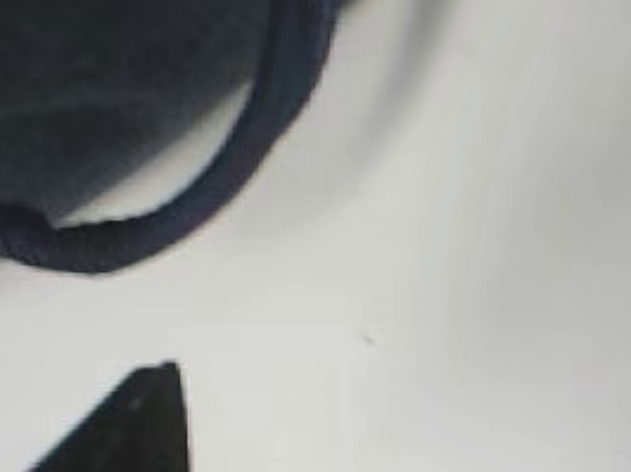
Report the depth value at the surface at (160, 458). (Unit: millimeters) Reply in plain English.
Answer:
The camera sees the surface at (160, 458) at a depth of 109 mm.
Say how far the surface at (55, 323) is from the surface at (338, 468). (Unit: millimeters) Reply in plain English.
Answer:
The actual distance between the surface at (55, 323) and the surface at (338, 468) is close to 100 mm.
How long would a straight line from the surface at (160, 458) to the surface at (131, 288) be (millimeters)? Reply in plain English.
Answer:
Straight-line distance, the surface at (160, 458) to the surface at (131, 288): 268 mm.
